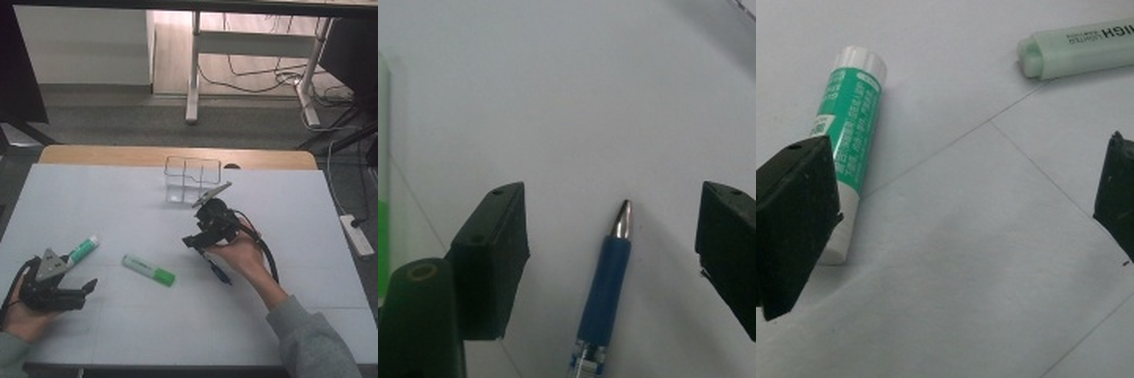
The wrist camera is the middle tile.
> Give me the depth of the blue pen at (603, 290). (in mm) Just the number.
125
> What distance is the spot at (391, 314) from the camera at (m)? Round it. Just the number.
0.06
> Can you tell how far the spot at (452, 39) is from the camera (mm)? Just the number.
181
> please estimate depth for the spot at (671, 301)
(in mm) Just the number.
129
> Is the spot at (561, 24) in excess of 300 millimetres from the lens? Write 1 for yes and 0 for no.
0
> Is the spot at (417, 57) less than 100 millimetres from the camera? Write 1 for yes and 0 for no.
0
